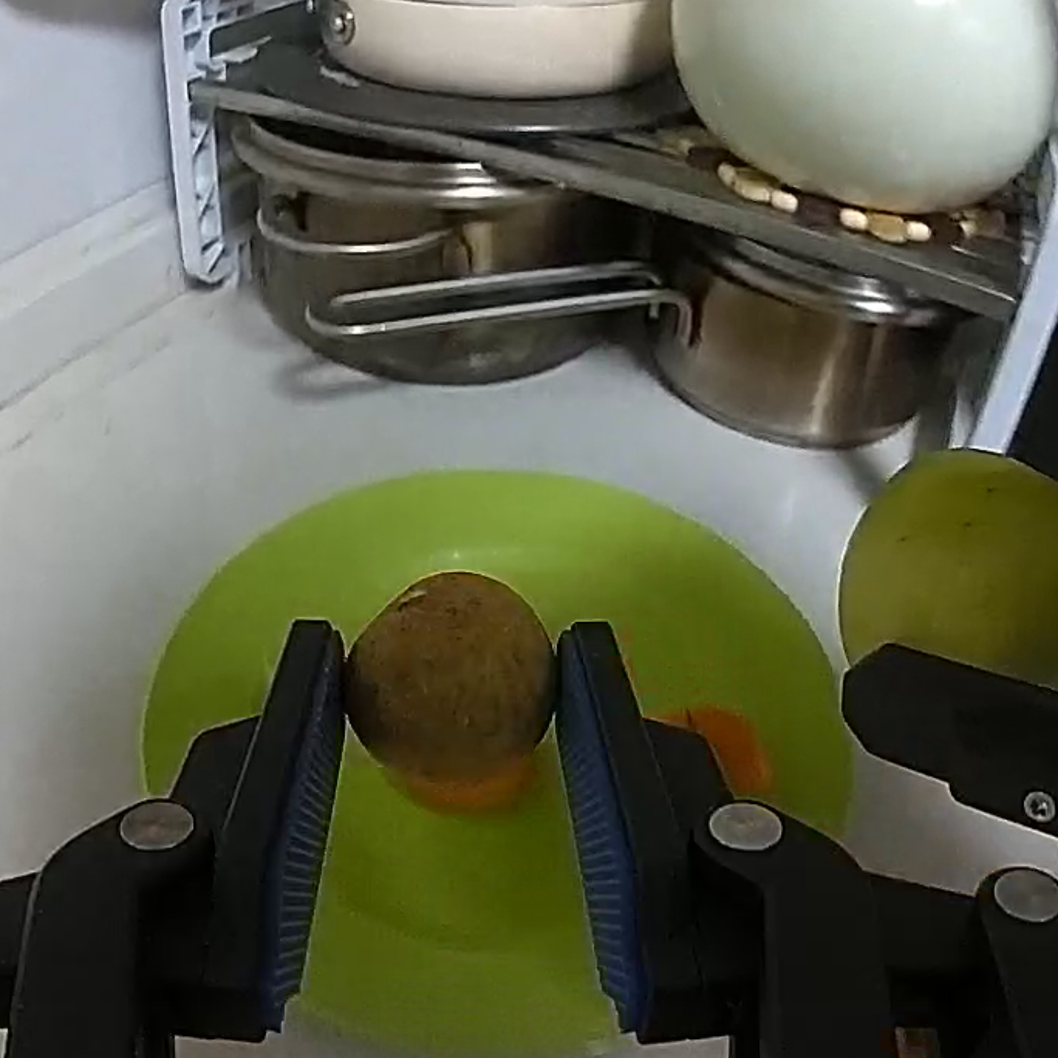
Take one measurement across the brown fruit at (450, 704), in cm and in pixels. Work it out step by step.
Actual size ~ 2.7 cm
Edge pixels: (450, 573), (450, 781)
Size in the image = 781 - 573 = 208 px
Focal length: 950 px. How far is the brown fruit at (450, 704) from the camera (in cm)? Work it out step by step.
Distance from the camera = focal length * actual size / size in the image = 950 * 2.7 / 208 = 12.3 cm
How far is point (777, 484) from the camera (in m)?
0.400
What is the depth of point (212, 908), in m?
0.072
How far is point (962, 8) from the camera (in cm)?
25.7
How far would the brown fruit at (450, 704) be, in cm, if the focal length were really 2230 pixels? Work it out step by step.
Distance from the camera = focal length * actual size / size in the image = 2230 * 2.7 / 208 = 28.9 cm
